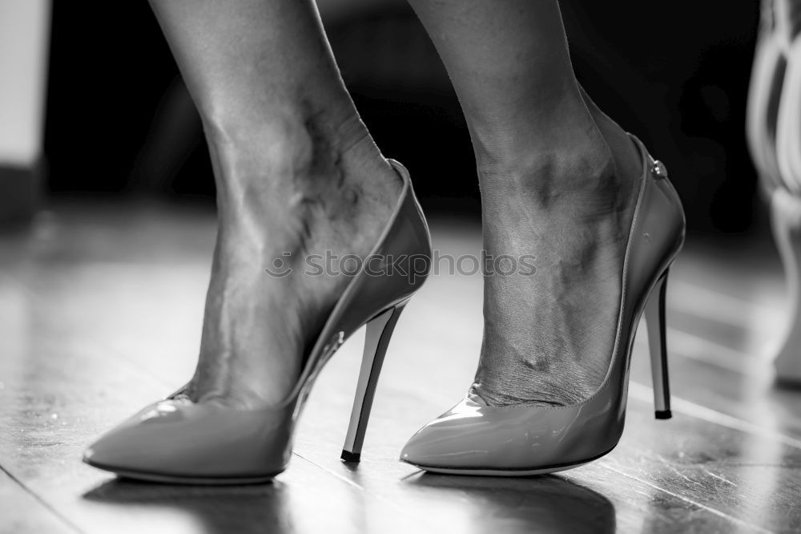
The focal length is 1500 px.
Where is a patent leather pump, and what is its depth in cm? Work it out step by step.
Position in the image: (271, 427)
Edge pixels: (139, 478), (430, 254)
Size in pixels = sqrt((430 - 139)^2 + (478 - 254)^2) = 367 px
Real size: about 20.5 cm
Distance from the camera = focal length * real size / size in pixels = 1500 * 20.5 / 367 = 83.8 cm
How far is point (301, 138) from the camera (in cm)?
88.1
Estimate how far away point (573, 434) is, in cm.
89.4
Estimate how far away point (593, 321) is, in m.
0.932
